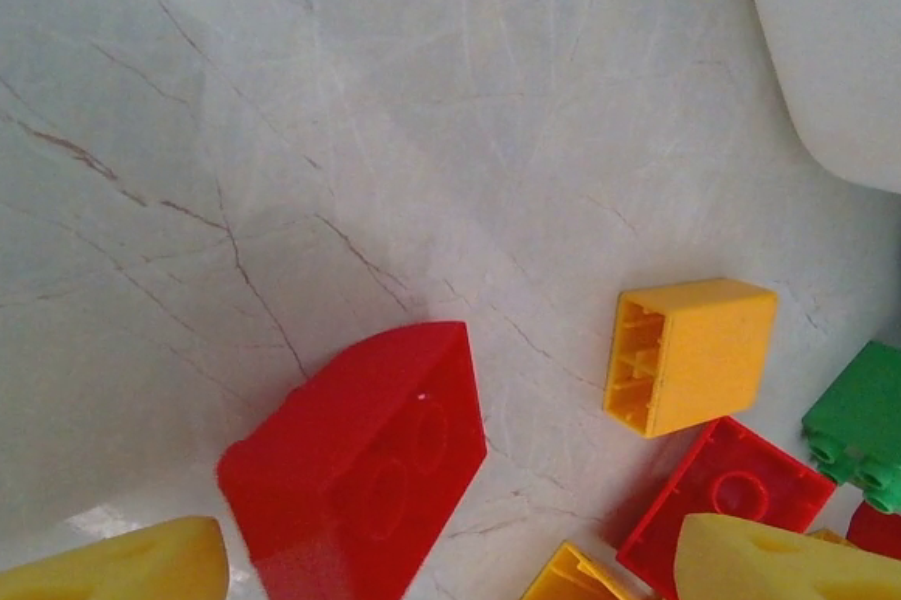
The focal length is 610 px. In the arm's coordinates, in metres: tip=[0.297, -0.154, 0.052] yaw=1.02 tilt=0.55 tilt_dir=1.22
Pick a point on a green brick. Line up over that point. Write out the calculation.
Green brick: pixel (876, 431)
Where the gripper would land: (427, 522)
Offset right in the picture ~ 0.159 m
Offset up in the picture ~ -0.033 m (as if seen from straight overhead; perspective puts the point's pixel above the landing spot)
Picture right, in the arm's axes = (cos(yaw), sin(yaw)) = (cos(1.02), sin(1.02)) = (0.523, 0.852)
Picture up, in the arm's axes = (-sin(yaw), cos(yaw)) = (-0.852, 0.523)
Move = offset right * picture right + offset up * picture up = 0.159 * (0.523, 0.852) + (-0.033) * (-0.852, 0.523) = (0.111, 0.118) m
New position = tip + move = (0.297, -0.154) + (0.111, 0.118) = (0.408, -0.036) m
Length of the move = sqrt(0.111**2 + 0.118**2) = 0.162 m
Lined up already (within 0.02 m)? 0.162 >= 0.02, so no
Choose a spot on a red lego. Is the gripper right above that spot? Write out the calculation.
Red lego: pixel (341, 490)
Where the gripper would land: (427, 522)
Offset right in the picture ~ -0.016 m
Offset up in the picture ~ 0.016 m
Picture right, in the arm's axes = (cos(yaw), sin(yaw)) = (cos(1.02), sin(1.02)) = (0.523, 0.852)
Picture up, in the arm's axes = (-sin(yaw), cos(yaw)) = (-0.852, 0.523)
Move = offset right * picture right + offset up * picture up = -0.016 * (0.523, 0.852) + 0.016 * (-0.852, 0.523) = (-0.022, -0.005) m
New position = tip + move = (0.297, -0.154) + (-0.022, -0.005) = (0.275, -0.159) m
Length of the move = sqrt((-0.022)**2 + (-0.005)**2) = 0.023 m
Lined up (within 0.02 m)? 0.023 >= 0.02, so no
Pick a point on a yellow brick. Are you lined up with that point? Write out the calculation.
Yellow brick: pixel (690, 340)
Where the gripper would land: (427, 522)
Offset right in the picture ~ 0.072 m
Offset up in the picture ~ 0.014 m
Picture right, in the arm's axes = (cos(yaw), sin(yaw)) = (cos(1.02), sin(1.02)) = (0.523, 0.852)
Picture up, in the arm's axes = (-sin(yaw), cos(yaw)) = (-0.852, 0.523)
Move = offset right * picture right + offset up * picture up = 0.072 * (0.523, 0.852) + 0.014 * (-0.852, 0.523) = (0.026, 0.069) m
New position = tip + move = (0.297, -0.154) + (0.026, 0.069) = (0.323, -0.085) m
Length of the move = sqrt(0.026**2 + 0.069**2) = 0.074 m
Lined up (within 0.02 m)? 0.074 >= 0.02, so no
